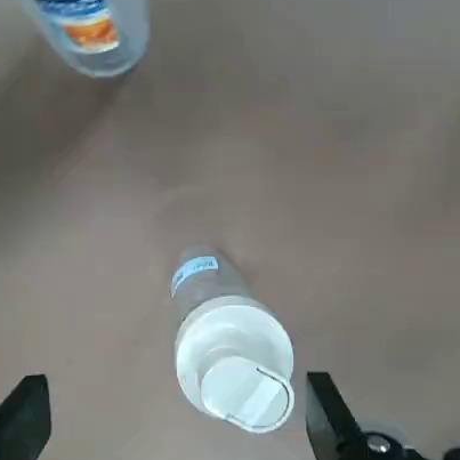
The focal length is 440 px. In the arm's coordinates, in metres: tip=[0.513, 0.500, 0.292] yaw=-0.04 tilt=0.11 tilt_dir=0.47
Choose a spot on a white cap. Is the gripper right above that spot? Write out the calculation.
White cap: pixel (234, 377)
Where the gripper would land: (171, 259)
Error right in the picture ≈ 0.023 m
Error up in the picture ≈ -0.013 m
Picture right, in the arm's axes = (cos(yaw), sin(yaw)) = (cos(-0.04), sin(-0.04)) = (0.999, -0.040)
Picture up, in the arm's axes = (-sin(yaw), cos(yaw)) = (0.040, 0.999)
Move = error right × picture right + error up × picture up = 0.023 × (0.999, -0.040) + (-0.013) × (0.040, 0.999) = (0.022, -0.014) m
Target = tip + move = (0.513, 0.500) + (0.022, -0.014) = (0.535, 0.486) m
Length of the move = √(0.022² + (-0.014)²) = 0.026 m
Lined up (within 0.02 m)? 0.026 ≥ 0.02, so no
